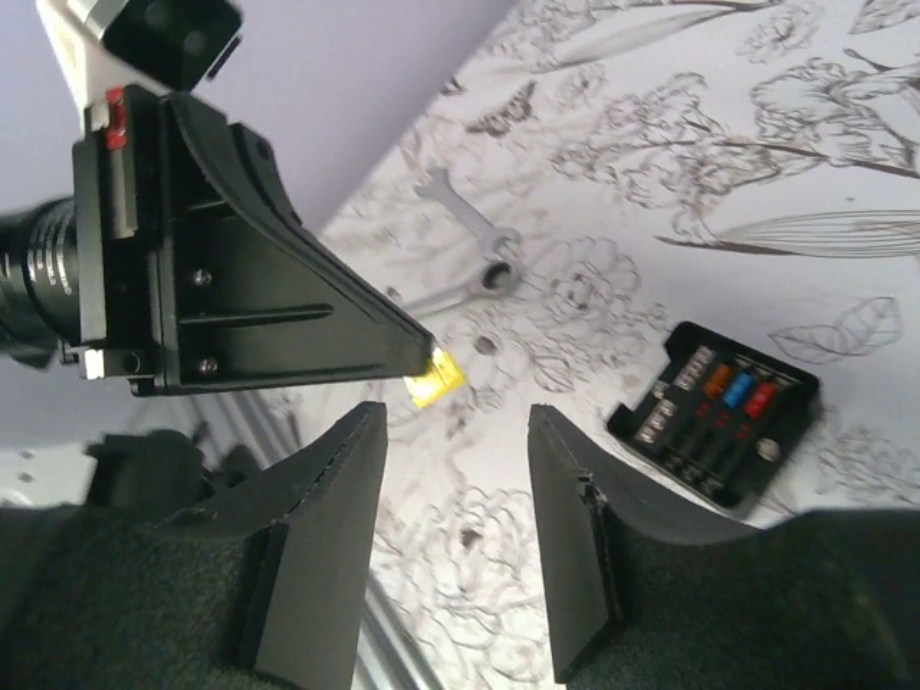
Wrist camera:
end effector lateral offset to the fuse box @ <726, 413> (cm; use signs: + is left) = -15.3
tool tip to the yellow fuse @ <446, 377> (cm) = 3.6
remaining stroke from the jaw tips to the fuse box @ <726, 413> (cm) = 9.3
